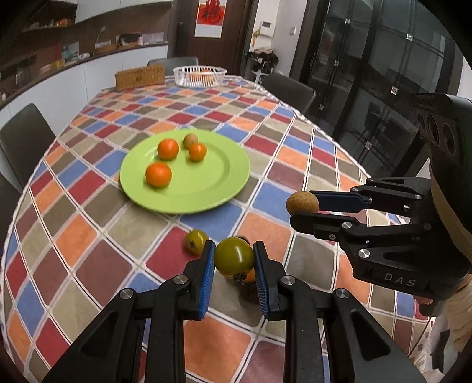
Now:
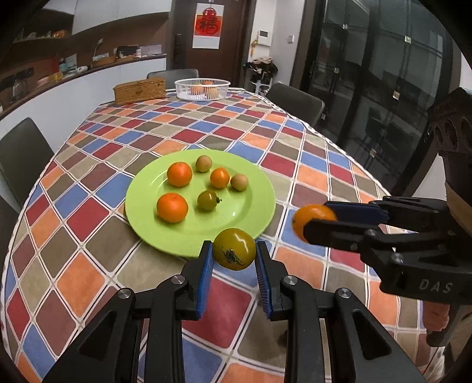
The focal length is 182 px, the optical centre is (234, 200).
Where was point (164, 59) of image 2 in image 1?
[166, 47]
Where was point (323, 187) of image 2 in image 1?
[302, 166]
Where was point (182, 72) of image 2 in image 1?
[182, 60]
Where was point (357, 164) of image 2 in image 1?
[342, 150]
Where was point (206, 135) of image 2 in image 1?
[198, 117]
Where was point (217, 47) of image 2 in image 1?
[219, 36]
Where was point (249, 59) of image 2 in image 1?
[251, 49]
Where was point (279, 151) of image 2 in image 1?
[264, 134]
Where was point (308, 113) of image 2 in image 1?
[299, 101]
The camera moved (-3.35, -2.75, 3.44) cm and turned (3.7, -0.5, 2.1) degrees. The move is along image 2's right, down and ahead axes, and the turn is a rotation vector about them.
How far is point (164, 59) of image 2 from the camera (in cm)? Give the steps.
In image 1: (166, 47)
Lens distortion: too large to triangulate
Depth ≈ 127.7 cm
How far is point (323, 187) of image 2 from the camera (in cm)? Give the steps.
In image 1: (302, 166)
Lens distortion: too large to triangulate
Depth ≈ 33.5 cm
